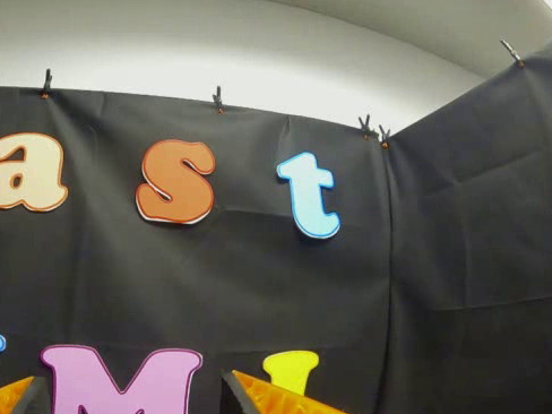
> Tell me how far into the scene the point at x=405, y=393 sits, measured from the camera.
88.4 centimetres
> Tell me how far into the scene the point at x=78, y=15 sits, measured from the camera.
124.5 centimetres
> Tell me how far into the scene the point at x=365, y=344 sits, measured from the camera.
91.2 centimetres
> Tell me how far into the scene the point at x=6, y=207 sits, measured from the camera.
63.8 centimetres
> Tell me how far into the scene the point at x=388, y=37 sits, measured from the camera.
212.4 centimetres
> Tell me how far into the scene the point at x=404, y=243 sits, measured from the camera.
106.5 centimetres
